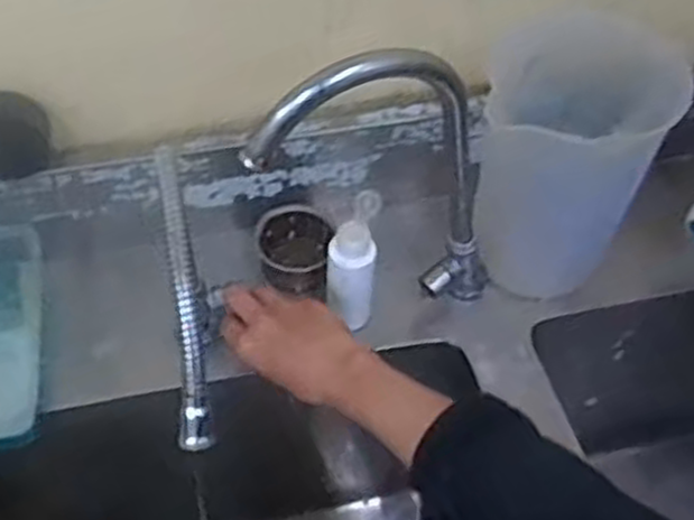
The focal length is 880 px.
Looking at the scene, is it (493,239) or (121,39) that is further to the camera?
(493,239)

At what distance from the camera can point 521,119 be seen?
800mm

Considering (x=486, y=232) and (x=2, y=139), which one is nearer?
(x=2, y=139)

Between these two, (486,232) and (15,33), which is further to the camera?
(486,232)

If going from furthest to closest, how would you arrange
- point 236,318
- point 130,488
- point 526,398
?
point 130,488 > point 526,398 > point 236,318

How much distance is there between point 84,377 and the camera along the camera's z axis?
745 mm

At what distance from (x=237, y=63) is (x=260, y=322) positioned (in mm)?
227

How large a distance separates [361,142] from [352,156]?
0.60 inches

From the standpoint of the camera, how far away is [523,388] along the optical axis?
745 mm

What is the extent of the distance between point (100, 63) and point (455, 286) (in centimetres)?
36.4

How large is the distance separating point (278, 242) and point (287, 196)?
45 millimetres

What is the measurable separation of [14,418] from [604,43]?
562mm

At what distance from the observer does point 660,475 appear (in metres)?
0.958

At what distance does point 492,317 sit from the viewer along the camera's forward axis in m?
0.799

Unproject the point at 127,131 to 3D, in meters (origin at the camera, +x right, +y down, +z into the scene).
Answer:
(-0.188, -0.110, 0.753)

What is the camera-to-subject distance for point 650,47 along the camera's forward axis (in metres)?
0.714

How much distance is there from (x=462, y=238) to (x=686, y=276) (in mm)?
234

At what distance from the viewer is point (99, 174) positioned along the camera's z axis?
0.738 m

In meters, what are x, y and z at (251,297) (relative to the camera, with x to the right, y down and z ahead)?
(-0.074, 0.029, 0.681)

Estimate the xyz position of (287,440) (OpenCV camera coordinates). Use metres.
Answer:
(-0.068, 0.209, 1.016)

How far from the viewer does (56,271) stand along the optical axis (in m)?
0.795

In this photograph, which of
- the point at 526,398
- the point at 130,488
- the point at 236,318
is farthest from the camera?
the point at 130,488

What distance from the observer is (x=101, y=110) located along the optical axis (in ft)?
2.432
